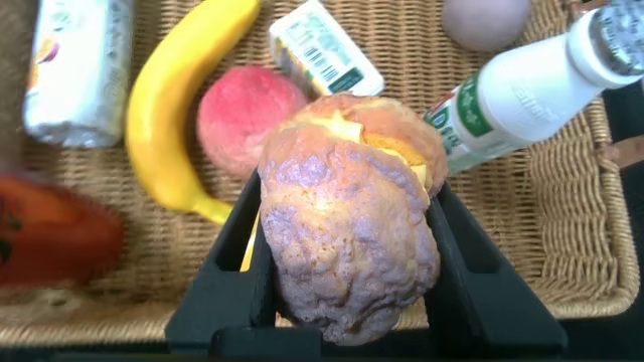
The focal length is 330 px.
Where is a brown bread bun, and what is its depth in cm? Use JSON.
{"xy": [346, 236], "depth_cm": 7.2}
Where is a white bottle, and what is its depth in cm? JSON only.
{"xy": [532, 85], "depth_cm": 14.9}
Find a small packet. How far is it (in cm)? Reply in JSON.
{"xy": [324, 49], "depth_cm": 22.0}
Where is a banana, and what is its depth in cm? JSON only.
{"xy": [177, 111], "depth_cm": 21.3}
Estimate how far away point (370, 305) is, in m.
0.077
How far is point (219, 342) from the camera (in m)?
0.060
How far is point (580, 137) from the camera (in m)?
0.235
